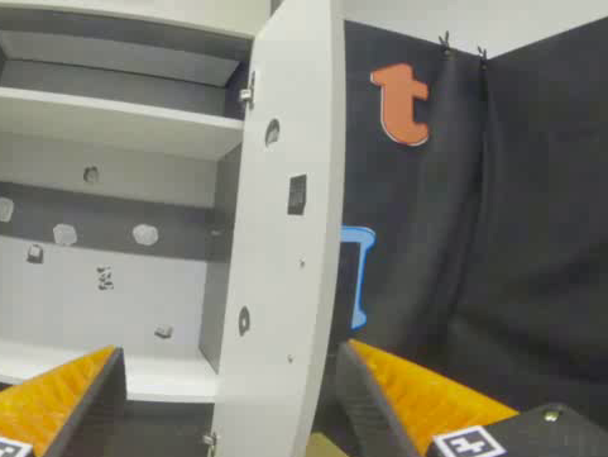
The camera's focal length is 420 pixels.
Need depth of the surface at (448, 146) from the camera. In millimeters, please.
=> Estimated at 1141 millimeters.
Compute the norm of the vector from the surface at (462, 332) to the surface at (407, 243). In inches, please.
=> 14.0 inches or so.
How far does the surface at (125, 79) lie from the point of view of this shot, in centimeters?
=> About 71.1 centimeters.
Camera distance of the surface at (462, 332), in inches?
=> Its depth is about 43.5 inches.
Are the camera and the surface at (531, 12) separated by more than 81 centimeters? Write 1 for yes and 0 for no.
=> 1
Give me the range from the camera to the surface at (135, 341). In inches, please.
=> Roughly 30.0 inches.
